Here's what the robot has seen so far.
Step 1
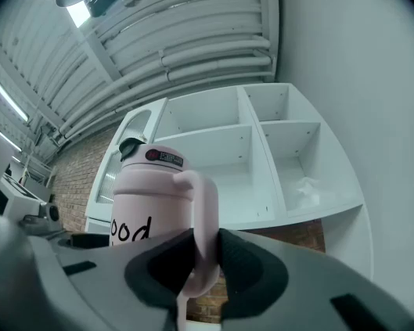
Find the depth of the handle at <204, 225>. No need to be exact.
0.09m.
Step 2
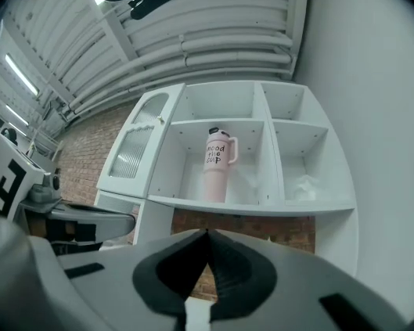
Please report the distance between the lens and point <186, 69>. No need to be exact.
1.03m.
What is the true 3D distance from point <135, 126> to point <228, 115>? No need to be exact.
0.56m.
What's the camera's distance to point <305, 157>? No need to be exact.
0.52m.
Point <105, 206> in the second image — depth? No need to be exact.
0.41m.
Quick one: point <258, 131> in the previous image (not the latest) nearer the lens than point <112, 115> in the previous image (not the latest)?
Yep.
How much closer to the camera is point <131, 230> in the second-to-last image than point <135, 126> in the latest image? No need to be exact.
0.42m.
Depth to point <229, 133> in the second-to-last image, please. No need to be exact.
0.42m.
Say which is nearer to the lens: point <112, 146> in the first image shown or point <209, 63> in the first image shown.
Point <112, 146> in the first image shown.
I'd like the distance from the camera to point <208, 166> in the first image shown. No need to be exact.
0.61m.
